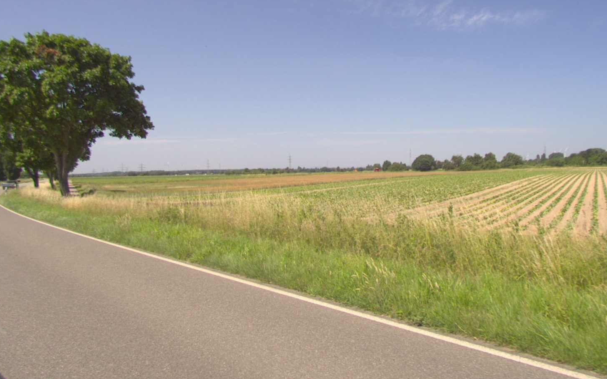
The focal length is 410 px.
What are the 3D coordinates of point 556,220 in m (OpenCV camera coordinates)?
(12.33, 1.44, 19.78)

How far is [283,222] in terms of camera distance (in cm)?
915

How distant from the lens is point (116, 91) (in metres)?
26.4

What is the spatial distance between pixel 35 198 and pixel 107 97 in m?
11.1

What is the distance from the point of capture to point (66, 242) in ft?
34.6

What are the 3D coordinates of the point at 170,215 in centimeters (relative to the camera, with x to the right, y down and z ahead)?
(-396, 74, 1257)

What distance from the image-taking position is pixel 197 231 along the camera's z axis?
10.6m

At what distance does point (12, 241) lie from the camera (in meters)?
10.7

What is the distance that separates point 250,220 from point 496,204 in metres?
25.2

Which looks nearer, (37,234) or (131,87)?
(37,234)

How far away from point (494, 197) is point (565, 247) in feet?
113

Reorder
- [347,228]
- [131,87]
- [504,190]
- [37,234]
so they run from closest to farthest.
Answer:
1. [347,228]
2. [37,234]
3. [131,87]
4. [504,190]

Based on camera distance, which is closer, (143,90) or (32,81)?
(32,81)

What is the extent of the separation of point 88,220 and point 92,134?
51.0ft

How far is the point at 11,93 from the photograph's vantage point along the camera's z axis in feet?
74.5

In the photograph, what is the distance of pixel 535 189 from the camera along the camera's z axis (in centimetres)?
4292

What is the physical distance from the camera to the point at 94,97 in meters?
25.3

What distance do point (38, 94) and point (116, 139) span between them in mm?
6715

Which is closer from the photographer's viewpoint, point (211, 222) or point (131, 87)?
point (211, 222)

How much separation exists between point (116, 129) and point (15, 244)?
75.9 ft

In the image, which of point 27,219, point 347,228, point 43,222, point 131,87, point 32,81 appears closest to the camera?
point 347,228

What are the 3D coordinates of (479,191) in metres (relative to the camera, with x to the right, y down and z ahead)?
(18.29, 0.24, 42.38)

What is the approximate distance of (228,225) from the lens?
9874 mm
